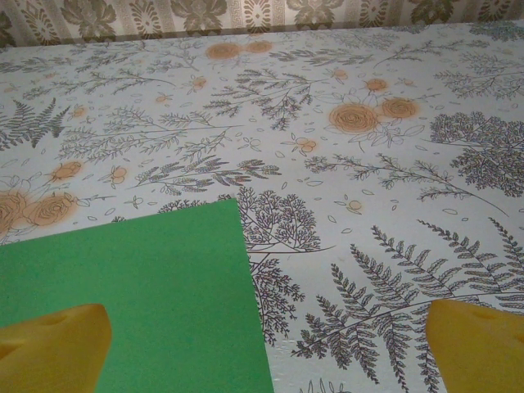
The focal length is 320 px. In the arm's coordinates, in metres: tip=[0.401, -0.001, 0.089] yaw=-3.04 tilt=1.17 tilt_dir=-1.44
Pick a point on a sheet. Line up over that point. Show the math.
Sheet: at (139, 295)
Going straight down, the gripper lands at: (278, 378)
Gap right in the image ≈ -0.076 m
Gap up in the image ≈ 0.043 m
Image right, in the arm's axes = (cos(yaw), sin(yaw)) = (cos(-3.04), sin(-3.04)) = (-0.995, -0.101)
Image up, in the arm's axes = (-sin(yaw), cos(yaw)) = (0.101, -0.995)
Move = gap right × image right + gap up × image up = -0.076 × (-0.995, -0.101) + 0.043 × (0.101, -0.995) = (0.080, -0.035) m
New position = tip + move = (0.401, -0.001) + (0.080, -0.035) = (0.481, -0.036) m
Distance to move = √(0.080² + (-0.035)²) = 0.087 m
Lined up before moving (within 0.02 m)? 0.087 ≥ 0.02, so no
